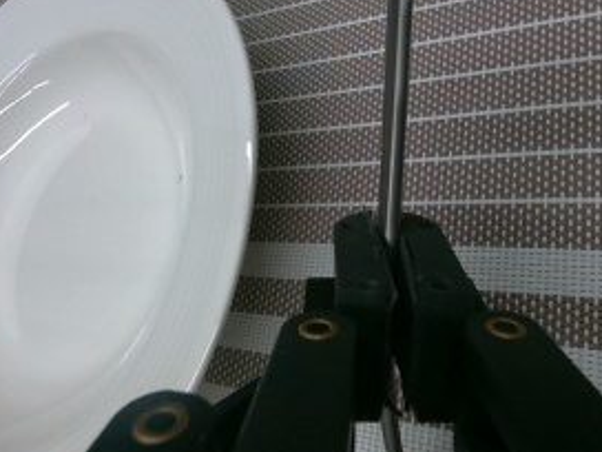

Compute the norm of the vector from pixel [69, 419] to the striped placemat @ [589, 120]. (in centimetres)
16.9 centimeters
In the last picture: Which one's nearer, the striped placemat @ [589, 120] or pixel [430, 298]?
pixel [430, 298]
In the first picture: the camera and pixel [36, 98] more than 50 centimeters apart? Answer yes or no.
no
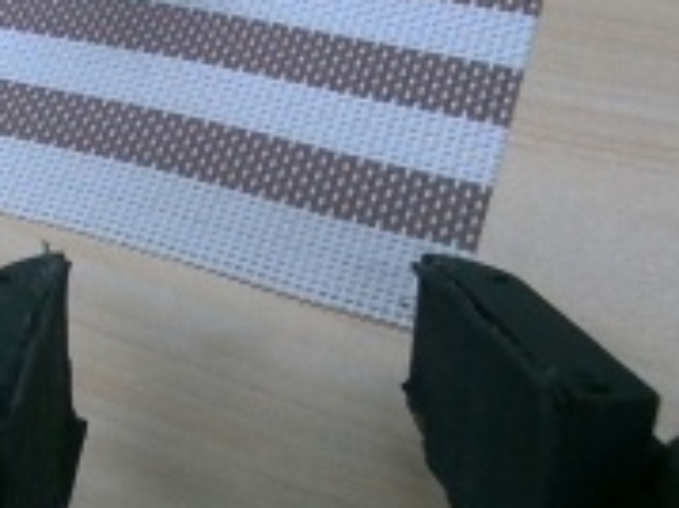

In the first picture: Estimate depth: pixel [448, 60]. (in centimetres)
13.8 centimeters
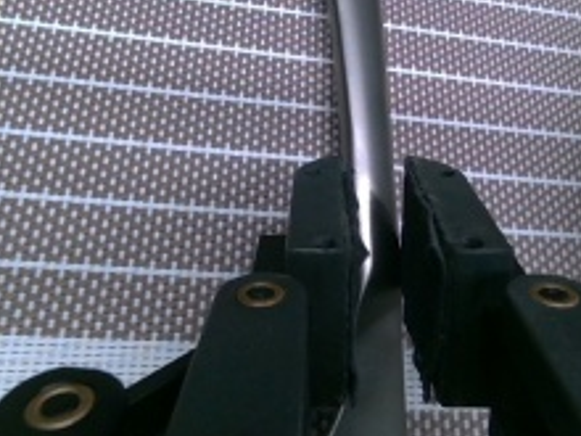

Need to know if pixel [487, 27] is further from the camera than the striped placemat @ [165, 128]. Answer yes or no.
yes
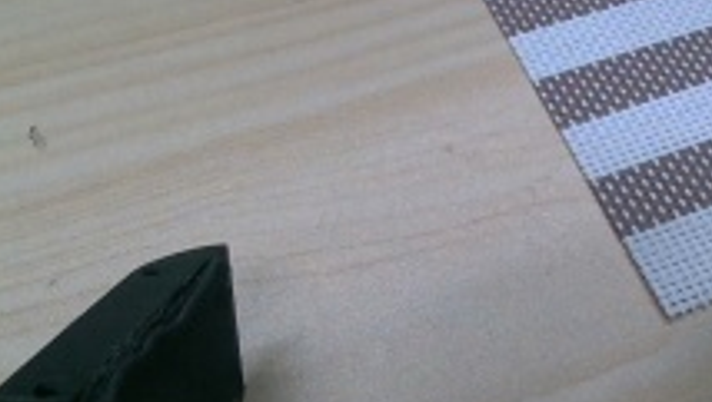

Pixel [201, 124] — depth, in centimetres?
13.1 centimeters
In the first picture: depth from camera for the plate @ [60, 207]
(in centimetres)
20.5 centimeters
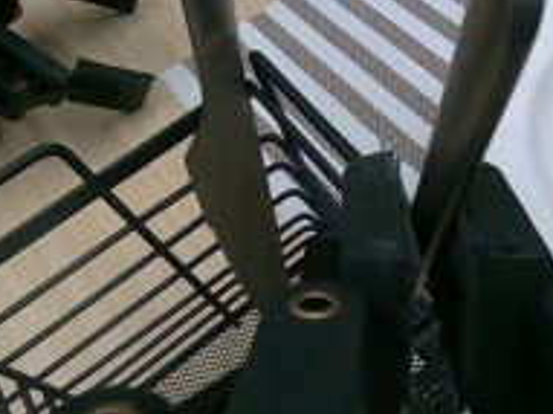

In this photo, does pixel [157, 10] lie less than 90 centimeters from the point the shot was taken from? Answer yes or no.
yes
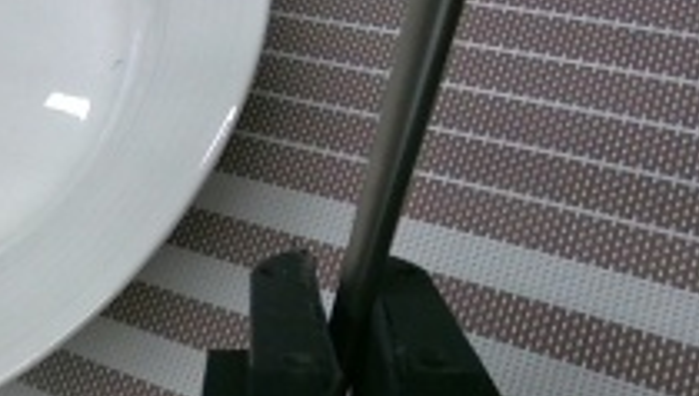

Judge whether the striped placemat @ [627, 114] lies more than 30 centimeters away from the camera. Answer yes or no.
no
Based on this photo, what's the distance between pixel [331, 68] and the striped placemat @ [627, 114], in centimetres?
7.3 centimeters
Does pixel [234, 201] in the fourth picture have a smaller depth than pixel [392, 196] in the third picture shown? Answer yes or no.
no
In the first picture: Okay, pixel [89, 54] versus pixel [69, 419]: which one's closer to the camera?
pixel [69, 419]
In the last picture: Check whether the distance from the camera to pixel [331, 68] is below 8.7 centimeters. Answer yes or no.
no
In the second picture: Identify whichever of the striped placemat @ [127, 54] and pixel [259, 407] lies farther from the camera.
the striped placemat @ [127, 54]
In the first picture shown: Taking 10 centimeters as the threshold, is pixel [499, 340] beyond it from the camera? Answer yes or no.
no
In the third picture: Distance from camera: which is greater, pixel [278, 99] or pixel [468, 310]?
pixel [278, 99]
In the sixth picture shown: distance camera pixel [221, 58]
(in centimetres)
16.0 centimeters
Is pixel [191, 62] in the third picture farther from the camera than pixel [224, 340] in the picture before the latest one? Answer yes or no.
no
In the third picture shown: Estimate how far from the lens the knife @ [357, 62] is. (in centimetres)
10.7 centimeters
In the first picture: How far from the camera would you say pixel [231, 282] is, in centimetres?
11.3 centimeters
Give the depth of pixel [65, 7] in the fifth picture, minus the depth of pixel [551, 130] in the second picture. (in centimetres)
26.9 centimeters
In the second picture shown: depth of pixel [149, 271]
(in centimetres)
13.0 centimeters
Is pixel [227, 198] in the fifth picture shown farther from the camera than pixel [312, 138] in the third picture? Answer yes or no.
yes
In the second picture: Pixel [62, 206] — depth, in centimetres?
13.4 centimeters
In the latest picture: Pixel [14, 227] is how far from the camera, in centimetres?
17.9 centimeters
